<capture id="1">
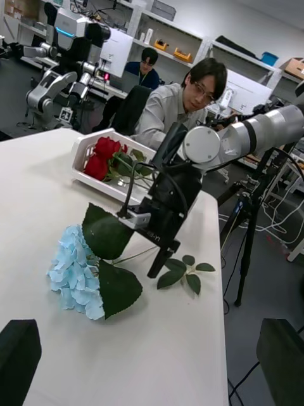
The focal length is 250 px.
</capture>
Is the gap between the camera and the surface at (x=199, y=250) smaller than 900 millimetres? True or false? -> True
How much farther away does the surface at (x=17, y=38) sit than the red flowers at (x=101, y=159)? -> 5206 millimetres
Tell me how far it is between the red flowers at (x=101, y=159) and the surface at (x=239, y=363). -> 1335 millimetres
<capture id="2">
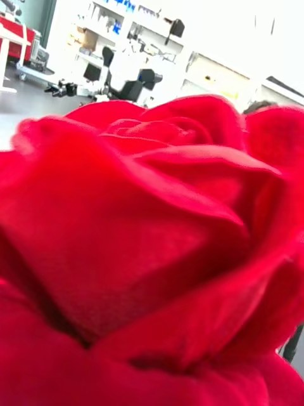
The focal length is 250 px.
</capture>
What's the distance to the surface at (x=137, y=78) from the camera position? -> 1879 millimetres
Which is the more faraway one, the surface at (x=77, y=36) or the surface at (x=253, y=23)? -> The surface at (x=77, y=36)
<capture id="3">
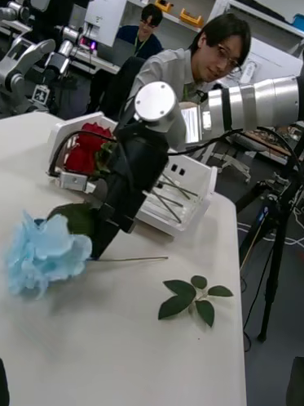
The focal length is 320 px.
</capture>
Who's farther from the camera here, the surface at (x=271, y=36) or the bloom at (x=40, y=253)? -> The surface at (x=271, y=36)
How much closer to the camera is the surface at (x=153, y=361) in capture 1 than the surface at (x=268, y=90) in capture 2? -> 4457 millimetres
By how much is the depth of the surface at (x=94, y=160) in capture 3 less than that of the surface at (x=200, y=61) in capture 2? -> 4378 millimetres
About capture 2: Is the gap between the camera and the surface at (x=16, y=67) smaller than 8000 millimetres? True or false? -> True
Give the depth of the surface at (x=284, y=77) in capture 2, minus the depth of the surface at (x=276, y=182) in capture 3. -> 3421 millimetres
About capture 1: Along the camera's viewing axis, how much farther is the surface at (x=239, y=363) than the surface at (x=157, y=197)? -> 884 millimetres
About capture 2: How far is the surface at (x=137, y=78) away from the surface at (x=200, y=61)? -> 3944 millimetres
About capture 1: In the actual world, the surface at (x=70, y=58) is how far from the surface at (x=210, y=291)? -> 2179 millimetres
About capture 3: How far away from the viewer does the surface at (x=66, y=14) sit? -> 1998 millimetres
